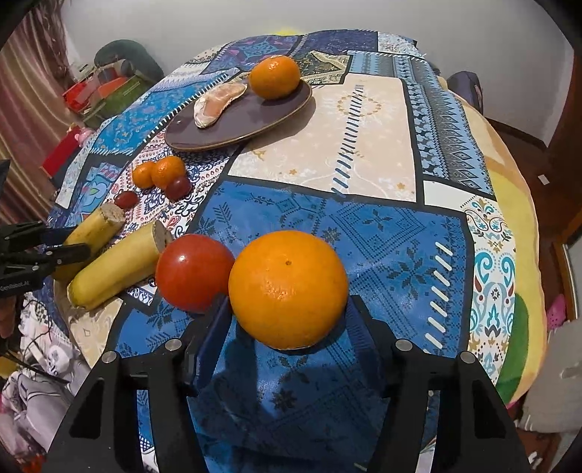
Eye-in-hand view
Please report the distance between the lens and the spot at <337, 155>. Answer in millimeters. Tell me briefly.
196 millimeters.
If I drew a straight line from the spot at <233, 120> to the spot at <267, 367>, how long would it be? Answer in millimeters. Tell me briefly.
Roughly 262 millimeters in a straight line.
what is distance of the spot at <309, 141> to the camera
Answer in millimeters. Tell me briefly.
It's about 211 millimeters away.
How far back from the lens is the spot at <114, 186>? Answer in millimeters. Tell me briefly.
Its depth is about 223 millimeters.
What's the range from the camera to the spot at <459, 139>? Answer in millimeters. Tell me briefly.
I'd say 189 millimeters.
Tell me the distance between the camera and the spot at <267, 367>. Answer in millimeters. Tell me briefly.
The spot at <267, 367> sits about 112 millimeters away.
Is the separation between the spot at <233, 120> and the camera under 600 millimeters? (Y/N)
Y
